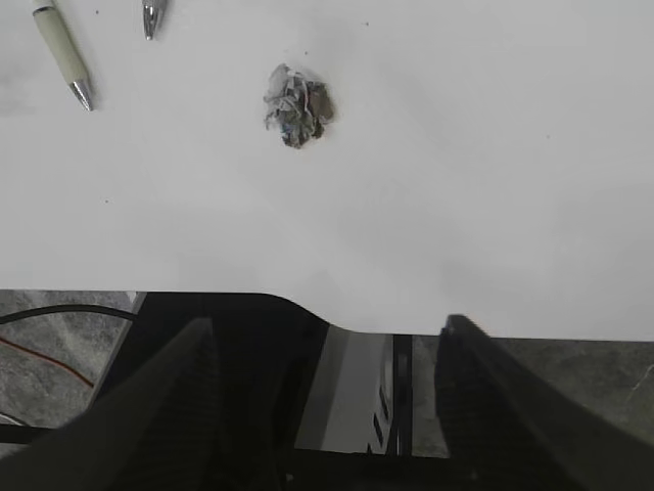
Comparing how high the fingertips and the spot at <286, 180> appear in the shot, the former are lower.
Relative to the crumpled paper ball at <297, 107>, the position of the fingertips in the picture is lower.
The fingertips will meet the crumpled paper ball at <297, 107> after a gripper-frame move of 0.4 in left, 1.0 in up and 5.8 in forward.
